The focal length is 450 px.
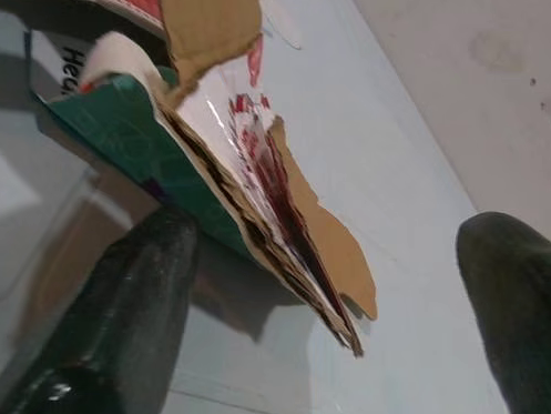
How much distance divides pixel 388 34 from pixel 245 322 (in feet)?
2.259

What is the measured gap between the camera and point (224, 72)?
14.0 cm

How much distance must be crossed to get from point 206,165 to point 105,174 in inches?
1.73

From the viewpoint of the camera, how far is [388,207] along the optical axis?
0.337m

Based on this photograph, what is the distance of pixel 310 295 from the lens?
0.126 meters

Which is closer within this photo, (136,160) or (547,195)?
(136,160)

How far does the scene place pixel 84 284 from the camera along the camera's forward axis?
0.070m

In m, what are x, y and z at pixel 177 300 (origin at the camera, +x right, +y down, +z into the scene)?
(-0.018, 0.017, 0.082)

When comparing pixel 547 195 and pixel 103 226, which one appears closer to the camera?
pixel 103 226

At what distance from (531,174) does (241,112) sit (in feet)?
2.128

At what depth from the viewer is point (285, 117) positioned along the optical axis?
0.259 metres

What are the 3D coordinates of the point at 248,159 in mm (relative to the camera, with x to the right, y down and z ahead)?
(-8, -14, 132)

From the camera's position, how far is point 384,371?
0.212 meters

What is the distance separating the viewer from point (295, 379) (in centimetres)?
15.6

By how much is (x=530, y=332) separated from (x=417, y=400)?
0.579ft

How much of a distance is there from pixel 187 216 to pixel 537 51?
70.1 centimetres

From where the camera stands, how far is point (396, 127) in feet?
1.722

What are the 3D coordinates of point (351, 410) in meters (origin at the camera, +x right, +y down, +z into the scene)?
(0.030, 0.079, 0.175)

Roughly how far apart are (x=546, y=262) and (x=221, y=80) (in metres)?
0.100

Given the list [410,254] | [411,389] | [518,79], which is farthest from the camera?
[518,79]

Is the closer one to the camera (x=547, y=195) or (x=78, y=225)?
(x=78, y=225)

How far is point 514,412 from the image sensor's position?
77 millimetres

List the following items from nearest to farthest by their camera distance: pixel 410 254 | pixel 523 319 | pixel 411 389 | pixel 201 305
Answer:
pixel 523 319 → pixel 201 305 → pixel 411 389 → pixel 410 254
